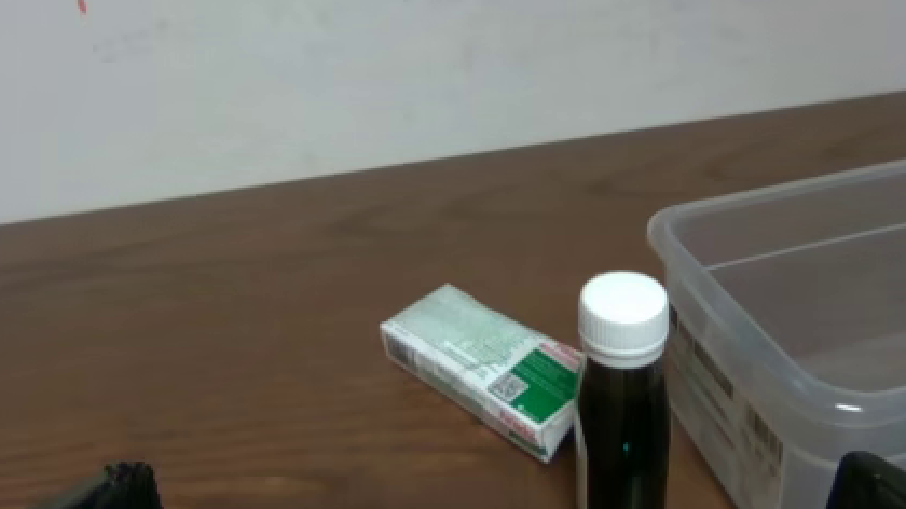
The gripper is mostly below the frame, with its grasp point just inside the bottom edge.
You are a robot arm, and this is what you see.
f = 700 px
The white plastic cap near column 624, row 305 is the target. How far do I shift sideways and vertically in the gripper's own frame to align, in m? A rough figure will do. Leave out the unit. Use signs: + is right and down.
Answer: [0.05, 0.05]
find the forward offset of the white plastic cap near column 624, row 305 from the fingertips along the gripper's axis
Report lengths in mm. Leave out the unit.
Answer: 125
